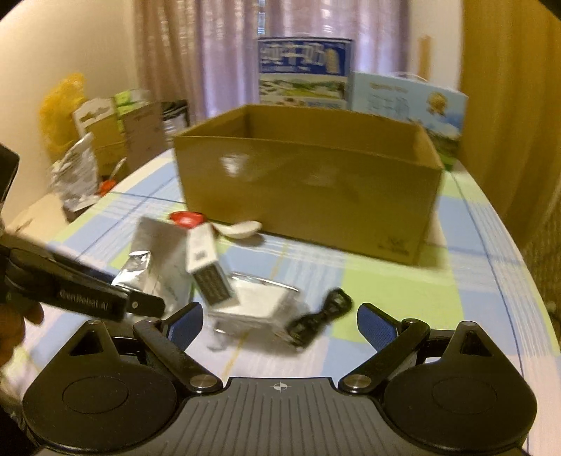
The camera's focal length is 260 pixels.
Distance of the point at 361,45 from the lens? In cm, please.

109.2

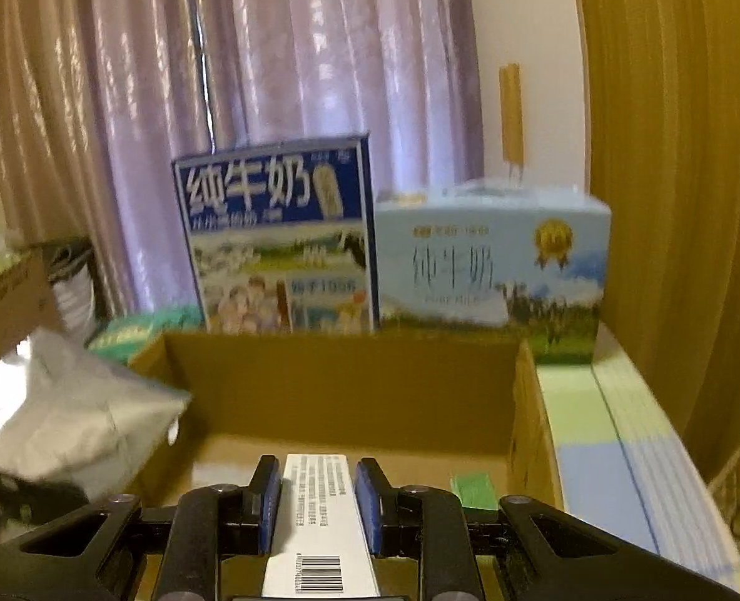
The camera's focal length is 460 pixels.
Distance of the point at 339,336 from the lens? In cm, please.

39.0

